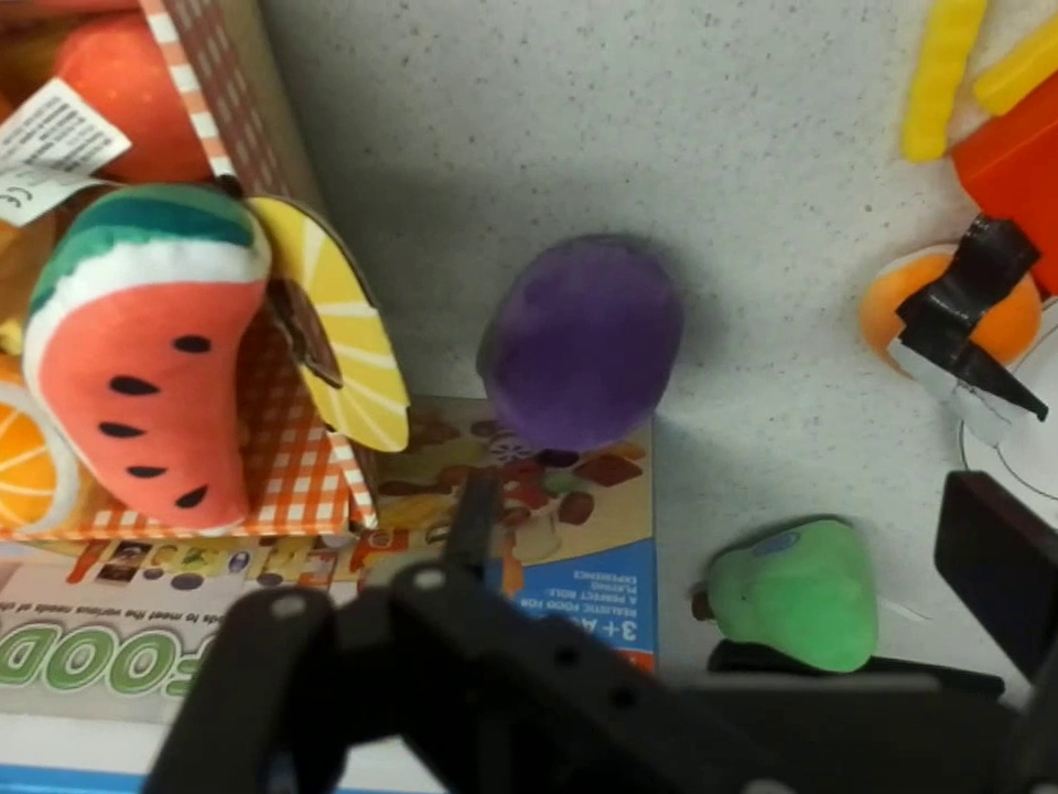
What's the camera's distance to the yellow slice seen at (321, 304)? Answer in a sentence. The range from the camera to the yellow slice seen at (321, 304) is 20.0 cm.
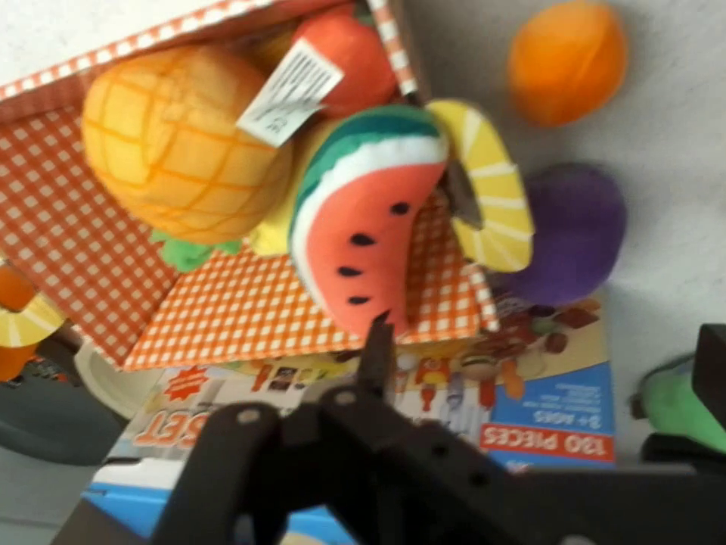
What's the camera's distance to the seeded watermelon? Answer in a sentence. The range from the camera to the seeded watermelon is 19.8 cm.
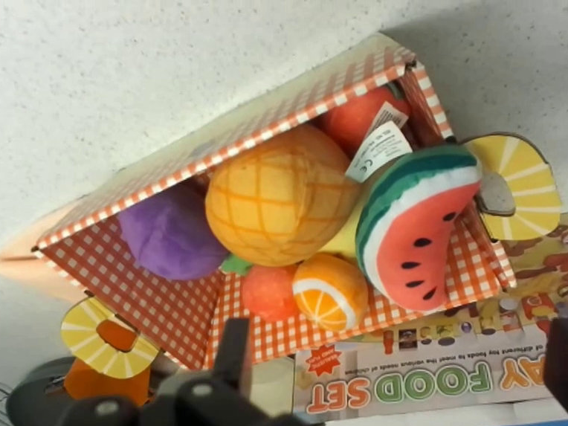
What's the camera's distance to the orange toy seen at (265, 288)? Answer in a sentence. The range from the camera to the orange toy seen at (265, 288) is 40.3 cm.
